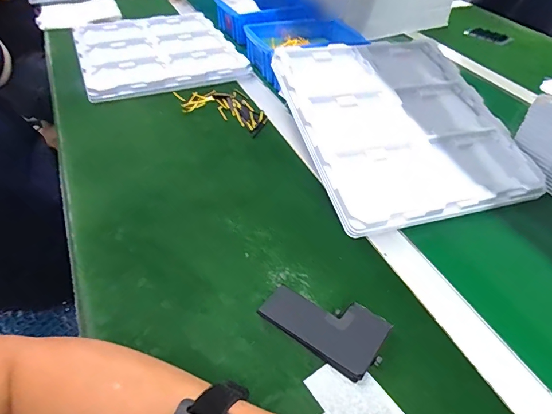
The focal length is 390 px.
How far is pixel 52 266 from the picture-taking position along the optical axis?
652 mm

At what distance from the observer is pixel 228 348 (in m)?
0.334

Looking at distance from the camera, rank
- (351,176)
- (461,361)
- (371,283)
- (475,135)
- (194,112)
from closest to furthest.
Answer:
(461,361) → (371,283) → (351,176) → (475,135) → (194,112)

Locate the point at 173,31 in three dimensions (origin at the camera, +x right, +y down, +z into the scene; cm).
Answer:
(-21.6, -37.1, 86.1)

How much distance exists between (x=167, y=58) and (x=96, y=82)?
0.138 m

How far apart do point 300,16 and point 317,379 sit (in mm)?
765

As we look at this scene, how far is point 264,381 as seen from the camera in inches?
12.32

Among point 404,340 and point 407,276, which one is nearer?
point 404,340

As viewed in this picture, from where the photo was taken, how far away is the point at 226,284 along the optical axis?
1.266 feet

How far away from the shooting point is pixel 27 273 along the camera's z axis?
638 millimetres

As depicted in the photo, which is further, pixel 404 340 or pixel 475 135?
pixel 475 135

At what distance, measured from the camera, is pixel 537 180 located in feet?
1.606

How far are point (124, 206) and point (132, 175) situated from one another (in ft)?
0.240

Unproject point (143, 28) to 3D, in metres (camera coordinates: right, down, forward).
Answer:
(-0.275, -0.370, 0.844)

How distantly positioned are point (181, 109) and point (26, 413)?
475 millimetres

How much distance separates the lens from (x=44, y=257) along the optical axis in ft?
2.063

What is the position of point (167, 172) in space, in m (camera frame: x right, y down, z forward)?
(-0.142, -0.045, 0.520)

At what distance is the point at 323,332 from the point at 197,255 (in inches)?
6.23

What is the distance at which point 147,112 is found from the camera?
664mm

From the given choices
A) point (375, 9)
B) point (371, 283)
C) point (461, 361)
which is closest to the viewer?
point (461, 361)

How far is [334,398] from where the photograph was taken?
0.999 feet

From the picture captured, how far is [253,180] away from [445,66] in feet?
1.228

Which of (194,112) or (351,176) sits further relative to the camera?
(194,112)
